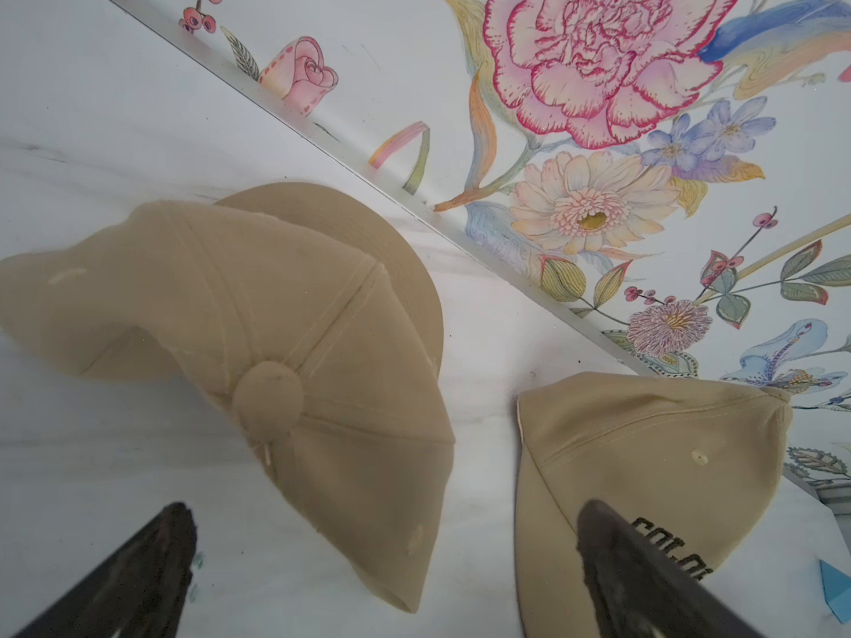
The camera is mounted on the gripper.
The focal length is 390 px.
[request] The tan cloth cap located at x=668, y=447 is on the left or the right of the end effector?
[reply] right
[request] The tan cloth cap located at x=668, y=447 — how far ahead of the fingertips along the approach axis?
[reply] approximately 11.0 cm
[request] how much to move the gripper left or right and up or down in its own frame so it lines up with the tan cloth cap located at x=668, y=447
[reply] 16.7 cm right, 9.0 cm down
